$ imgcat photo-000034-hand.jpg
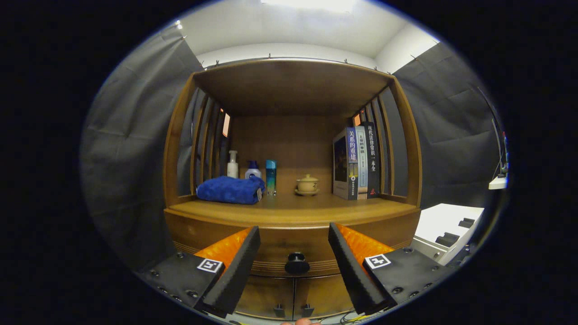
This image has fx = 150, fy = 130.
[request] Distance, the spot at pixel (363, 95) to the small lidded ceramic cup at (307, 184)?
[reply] Approximately 46.6 cm
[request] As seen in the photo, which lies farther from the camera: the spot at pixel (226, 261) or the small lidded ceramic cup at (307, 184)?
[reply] The small lidded ceramic cup at (307, 184)
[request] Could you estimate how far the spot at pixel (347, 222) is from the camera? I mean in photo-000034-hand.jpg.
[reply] Approximately 23.3 cm
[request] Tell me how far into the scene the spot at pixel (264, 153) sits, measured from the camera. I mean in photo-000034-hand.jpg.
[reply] Approximately 68.0 cm
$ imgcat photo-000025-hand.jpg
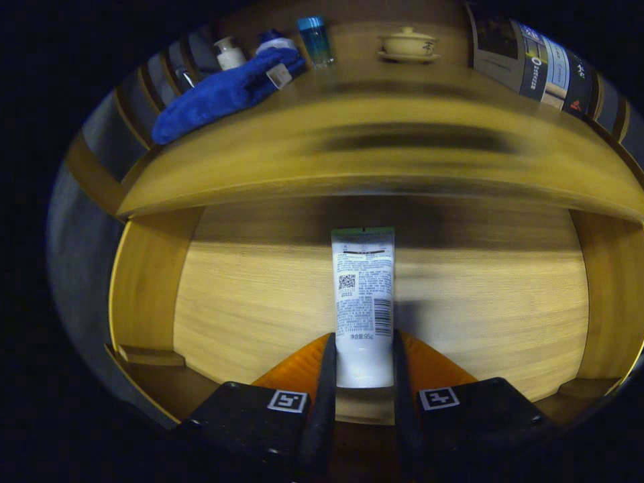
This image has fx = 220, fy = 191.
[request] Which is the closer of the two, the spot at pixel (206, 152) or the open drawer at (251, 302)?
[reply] The spot at pixel (206, 152)
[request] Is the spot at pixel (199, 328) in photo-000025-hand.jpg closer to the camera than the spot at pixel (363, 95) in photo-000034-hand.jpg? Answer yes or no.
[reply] Yes
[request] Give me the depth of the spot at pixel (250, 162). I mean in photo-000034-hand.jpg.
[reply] Approximately 63.3 cm
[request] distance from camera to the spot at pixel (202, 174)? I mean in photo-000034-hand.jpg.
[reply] Approximately 42.1 cm
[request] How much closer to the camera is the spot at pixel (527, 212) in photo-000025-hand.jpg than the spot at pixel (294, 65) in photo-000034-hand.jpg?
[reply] 16.7 cm
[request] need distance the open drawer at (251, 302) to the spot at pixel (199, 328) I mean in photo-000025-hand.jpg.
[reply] Approximately 10.0 cm
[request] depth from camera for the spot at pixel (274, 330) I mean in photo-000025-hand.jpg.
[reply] Approximately 19.8 cm
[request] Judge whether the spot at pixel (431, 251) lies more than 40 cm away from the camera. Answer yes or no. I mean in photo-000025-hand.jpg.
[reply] No
